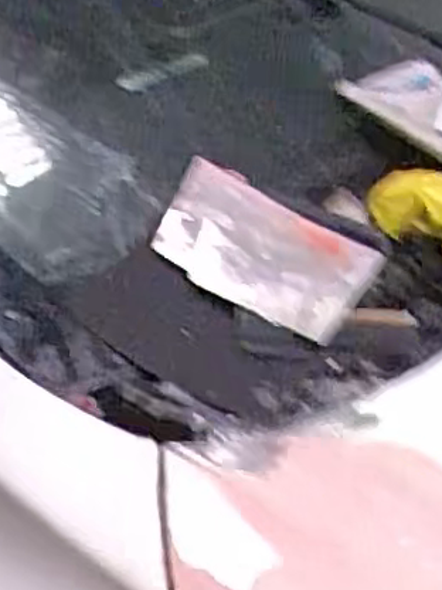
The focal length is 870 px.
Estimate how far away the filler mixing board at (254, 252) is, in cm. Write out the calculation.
Opposite edges: (169, 203), (357, 303)
Physical size ~ 17.3 cm
Size in the image = sqrt((357 - 169)**2 + (303 - 203)**2) = 213 px
Depth = focal length * physical size / size in the image = 870 * 17.3 / 213 = 70.7 cm
